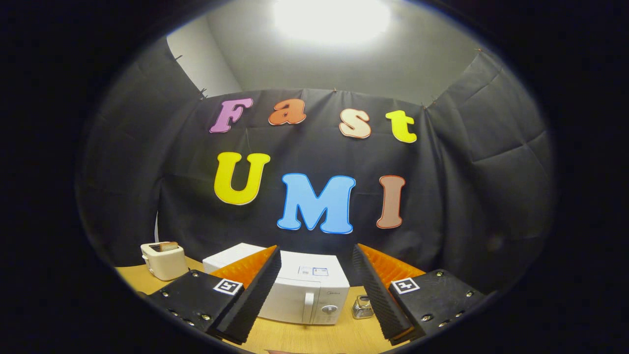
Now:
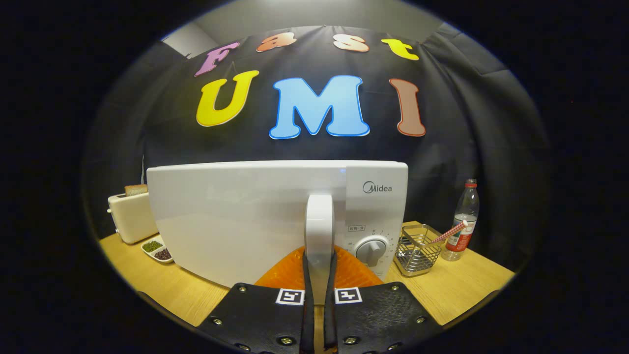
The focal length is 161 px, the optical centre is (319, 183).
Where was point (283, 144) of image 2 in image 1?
[287, 232]
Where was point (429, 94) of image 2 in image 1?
[415, 183]
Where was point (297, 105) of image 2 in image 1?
[300, 204]
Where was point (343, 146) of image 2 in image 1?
[332, 239]
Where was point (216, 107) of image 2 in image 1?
[232, 186]
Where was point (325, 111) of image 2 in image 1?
[320, 212]
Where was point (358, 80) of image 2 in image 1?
[352, 182]
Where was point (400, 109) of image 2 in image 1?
[383, 206]
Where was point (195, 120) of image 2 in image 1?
[213, 190]
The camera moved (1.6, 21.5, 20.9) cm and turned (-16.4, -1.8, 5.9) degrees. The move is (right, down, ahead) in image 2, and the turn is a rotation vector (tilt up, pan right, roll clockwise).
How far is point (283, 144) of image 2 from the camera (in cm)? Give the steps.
Match in image 1: (287, 232)
Lens distortion: too large to triangulate
Depth ≈ 51.4 cm
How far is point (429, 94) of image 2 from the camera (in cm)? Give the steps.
Match in image 1: (415, 183)
Lens distortion: too large to triangulate
Depth ≈ 48.3 cm
